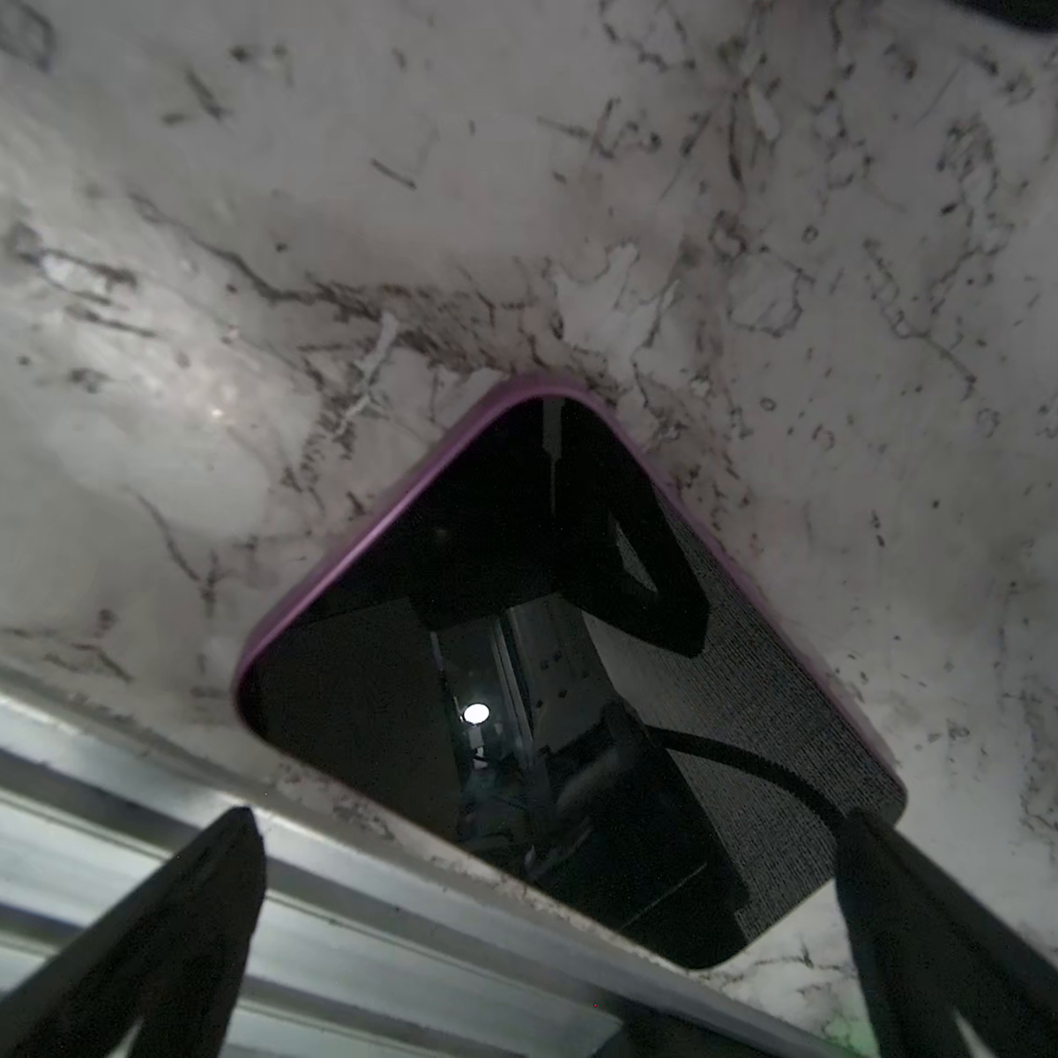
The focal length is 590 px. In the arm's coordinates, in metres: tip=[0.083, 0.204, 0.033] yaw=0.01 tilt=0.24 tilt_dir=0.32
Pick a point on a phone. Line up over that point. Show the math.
Phone: pixel (528, 633)
Where the gripper would land: (526, 762)
Offset right in the image ~ 0.001 m
Offset up in the image ~ 0.028 m
Image right, in the arm's axes = (cos(yaw), sin(yaw)) = (cos(0.01), sin(0.01)) = (1.000, 0.010)
Image up, in the arm's axes = (-sin(yaw), cos(yaw)) = (-0.010, 1.000)
Move = offset right * image right + offset up * image up = 0.001 * (1.000, 0.010) + 0.028 * (-0.010, 1.000) = (0.001, 0.028) m
Target = tip + move = (0.083, 0.204) + (0.001, 0.028) = (0.084, 0.232) m
Distance to move = sqrt(0.001**2 + 0.028**2) = 0.028 m
Lined up before moving (within 0.02 m)? 0.028 >= 0.02, so no
